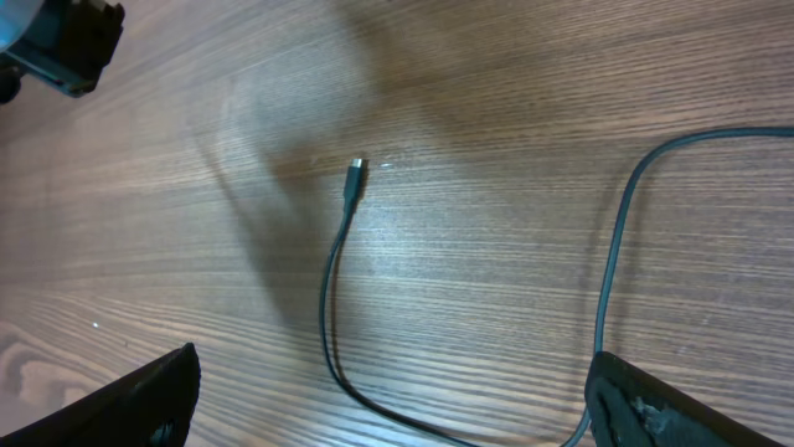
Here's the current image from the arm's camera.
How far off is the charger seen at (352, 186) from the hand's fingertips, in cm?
20.9 cm

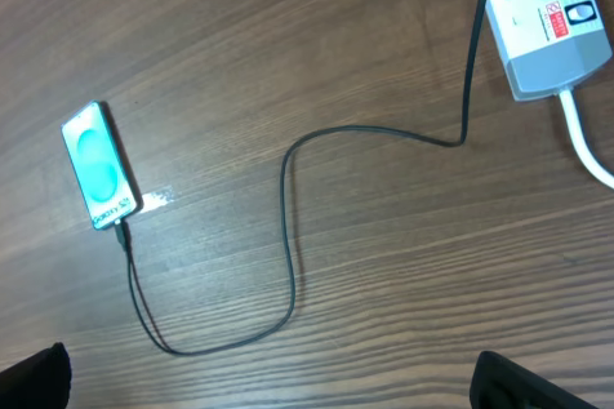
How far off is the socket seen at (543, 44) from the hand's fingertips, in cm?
34.2 cm

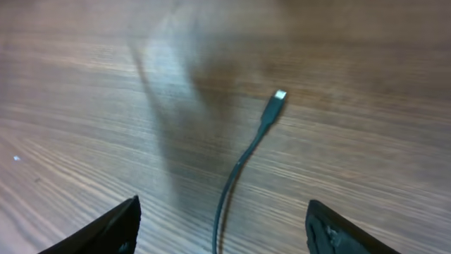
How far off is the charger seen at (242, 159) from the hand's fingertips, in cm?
11.1 cm

